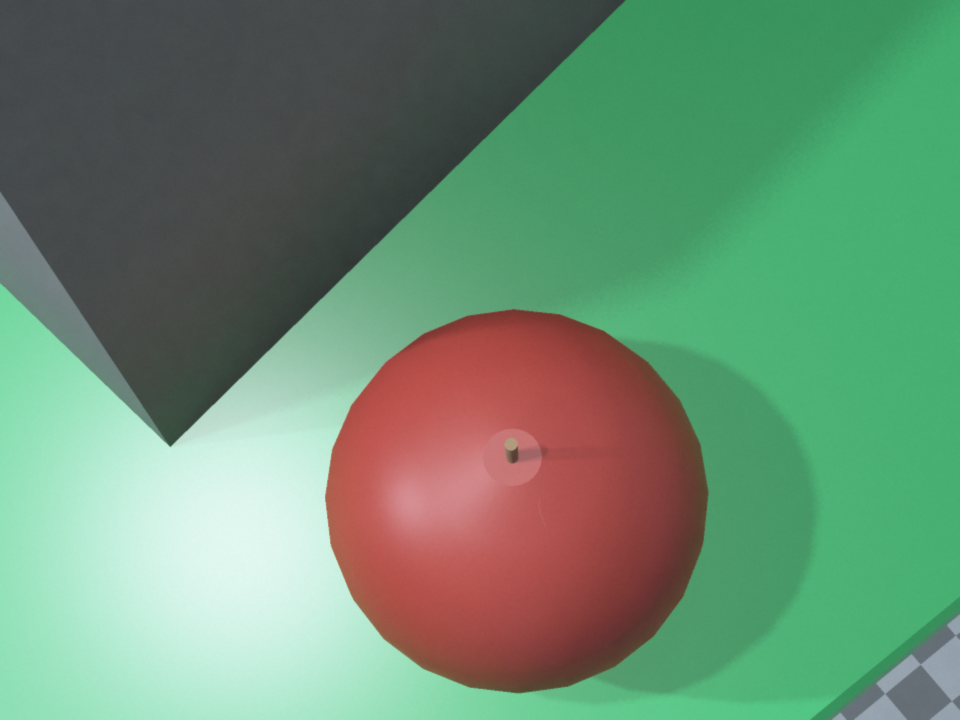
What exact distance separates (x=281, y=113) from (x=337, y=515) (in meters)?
0.085

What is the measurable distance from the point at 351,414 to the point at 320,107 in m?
0.065

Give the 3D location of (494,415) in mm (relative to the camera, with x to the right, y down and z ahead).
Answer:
(3, 11, 458)

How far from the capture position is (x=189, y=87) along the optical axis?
404mm

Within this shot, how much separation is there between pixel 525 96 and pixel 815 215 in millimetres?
74

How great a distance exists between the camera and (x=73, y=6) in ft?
1.152

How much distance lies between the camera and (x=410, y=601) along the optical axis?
0.463 m

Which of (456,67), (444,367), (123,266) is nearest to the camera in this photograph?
(123,266)

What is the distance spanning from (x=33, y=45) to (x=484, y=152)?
0.214 metres

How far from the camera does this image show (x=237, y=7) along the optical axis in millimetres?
396

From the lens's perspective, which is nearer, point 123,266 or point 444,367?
point 123,266

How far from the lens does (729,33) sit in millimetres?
559

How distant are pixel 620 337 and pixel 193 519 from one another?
107 millimetres

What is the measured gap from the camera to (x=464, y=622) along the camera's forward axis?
45.9 cm

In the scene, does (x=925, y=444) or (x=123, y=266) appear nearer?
(x=123, y=266)

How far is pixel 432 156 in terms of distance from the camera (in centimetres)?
53.3

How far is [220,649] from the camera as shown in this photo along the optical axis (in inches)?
20.52

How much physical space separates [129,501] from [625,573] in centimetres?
13.1

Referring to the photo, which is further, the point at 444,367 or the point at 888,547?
the point at 888,547

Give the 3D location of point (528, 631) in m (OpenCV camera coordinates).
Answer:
(0.010, 0.054, 0.459)

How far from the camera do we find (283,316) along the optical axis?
0.532m

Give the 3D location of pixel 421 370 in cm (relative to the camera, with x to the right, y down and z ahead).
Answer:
(-1.2, 0.2, 47.0)

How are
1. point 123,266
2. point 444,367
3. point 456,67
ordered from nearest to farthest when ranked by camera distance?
point 123,266
point 444,367
point 456,67
